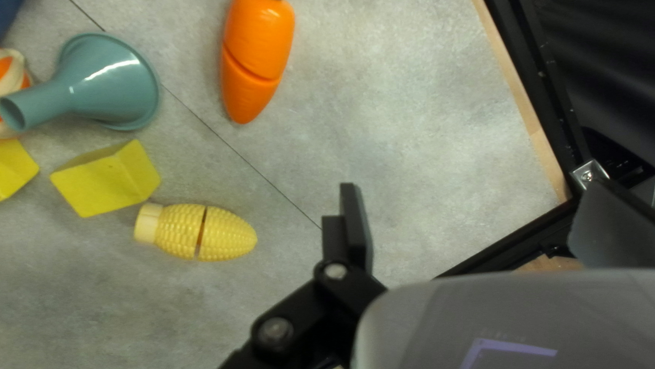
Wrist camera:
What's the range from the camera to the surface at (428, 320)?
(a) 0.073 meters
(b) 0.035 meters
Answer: a
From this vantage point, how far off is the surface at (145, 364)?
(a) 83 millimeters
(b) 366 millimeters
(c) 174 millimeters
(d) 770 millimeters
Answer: b
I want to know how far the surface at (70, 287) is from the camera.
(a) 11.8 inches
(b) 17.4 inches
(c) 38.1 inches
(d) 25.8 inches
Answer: a
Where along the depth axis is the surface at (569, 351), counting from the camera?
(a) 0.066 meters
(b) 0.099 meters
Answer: a
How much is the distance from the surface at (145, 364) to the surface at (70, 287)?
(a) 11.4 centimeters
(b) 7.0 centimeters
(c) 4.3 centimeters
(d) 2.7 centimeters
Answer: a
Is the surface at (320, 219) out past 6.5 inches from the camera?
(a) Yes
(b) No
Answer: a
